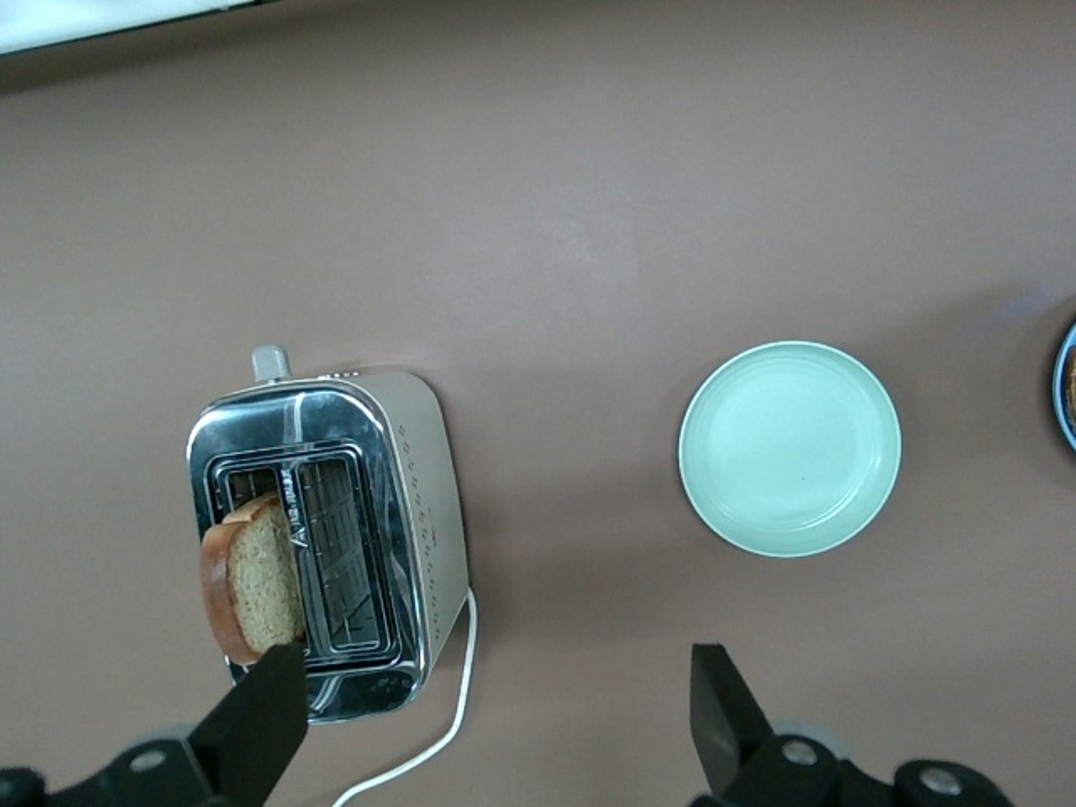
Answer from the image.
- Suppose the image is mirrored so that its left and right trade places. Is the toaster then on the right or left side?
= right
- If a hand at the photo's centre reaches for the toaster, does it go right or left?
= left
